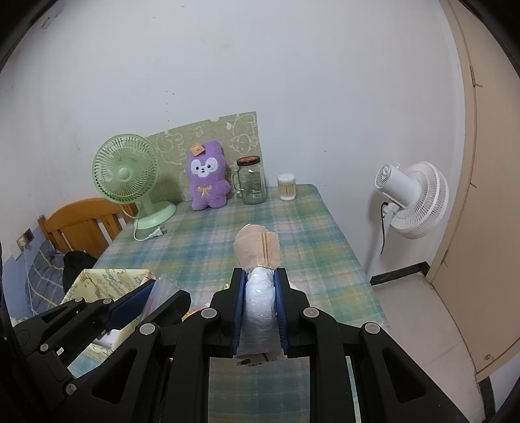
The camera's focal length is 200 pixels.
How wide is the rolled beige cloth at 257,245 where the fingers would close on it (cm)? 3.1
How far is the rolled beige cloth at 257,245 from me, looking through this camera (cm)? 12.3
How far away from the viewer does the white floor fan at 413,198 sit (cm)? 51.8
